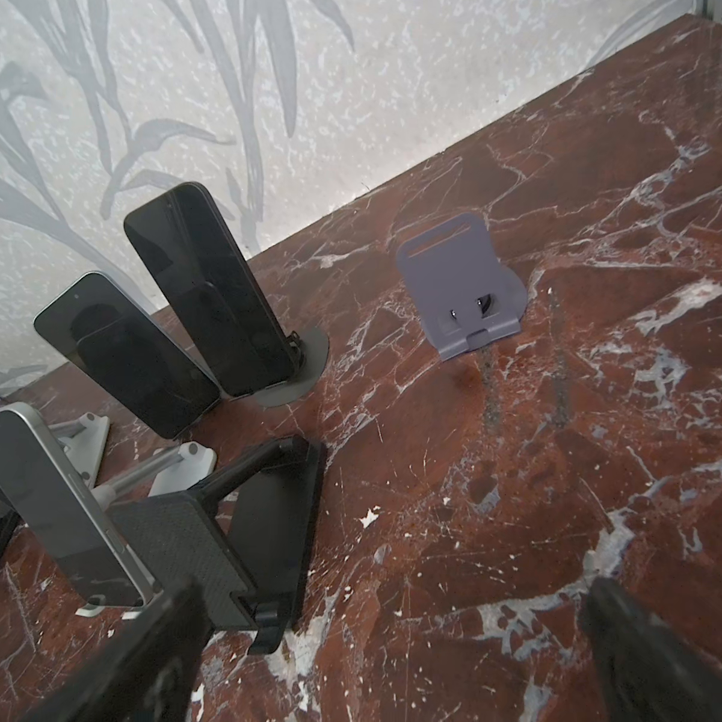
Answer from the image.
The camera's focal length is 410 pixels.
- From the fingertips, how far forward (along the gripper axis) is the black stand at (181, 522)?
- Something like 8.6 cm.
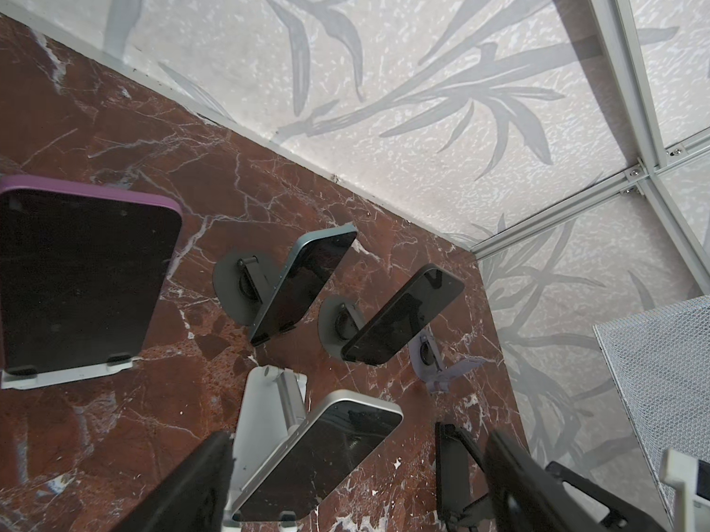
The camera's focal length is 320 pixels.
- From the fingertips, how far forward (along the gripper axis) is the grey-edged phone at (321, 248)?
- Something like 18.2 cm.
